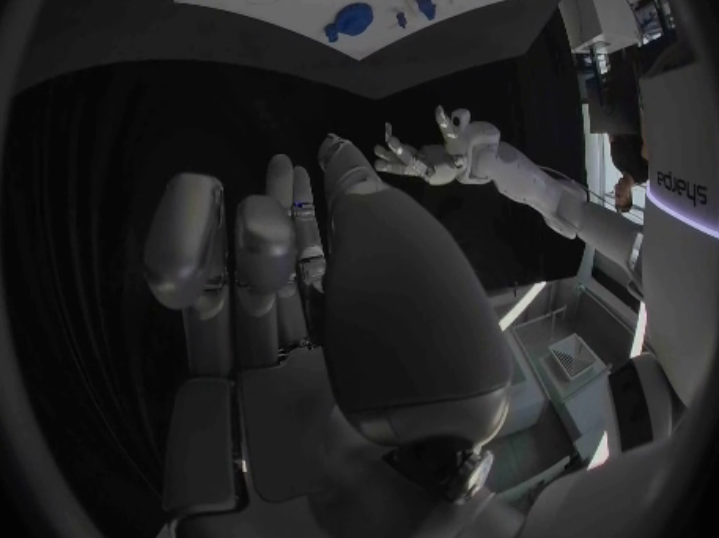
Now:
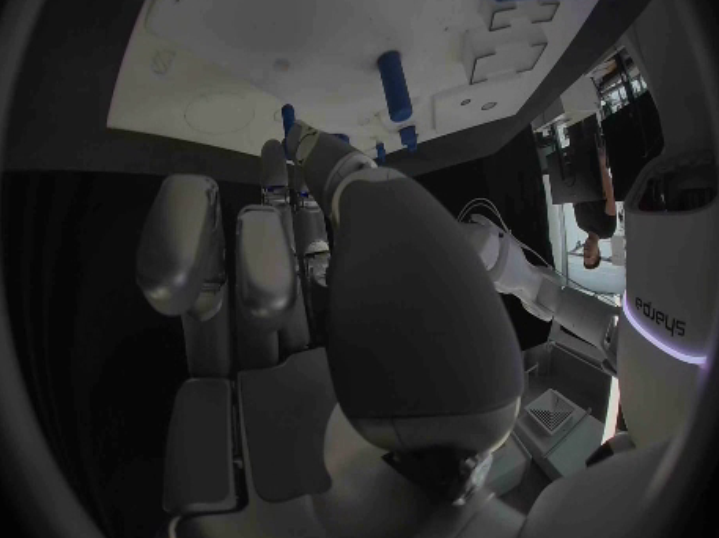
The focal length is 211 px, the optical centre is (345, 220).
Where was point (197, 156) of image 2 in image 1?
[242, 33]
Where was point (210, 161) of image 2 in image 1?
[252, 39]
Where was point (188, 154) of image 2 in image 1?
[234, 32]
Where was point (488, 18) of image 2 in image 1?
out of view
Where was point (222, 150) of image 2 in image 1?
[264, 24]
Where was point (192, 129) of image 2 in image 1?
[241, 1]
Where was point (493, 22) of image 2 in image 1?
out of view
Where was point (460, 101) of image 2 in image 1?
out of view
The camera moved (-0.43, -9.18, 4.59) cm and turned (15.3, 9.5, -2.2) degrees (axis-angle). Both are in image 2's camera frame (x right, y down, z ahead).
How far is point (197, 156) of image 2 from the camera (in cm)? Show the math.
Match in image 1: (242, 33)
Lens distortion: too large to triangulate
Estimated depth ≈ 20.9 cm
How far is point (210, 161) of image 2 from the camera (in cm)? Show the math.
Match in image 1: (252, 39)
Lens distortion: too large to triangulate
Estimated depth ≈ 23.2 cm
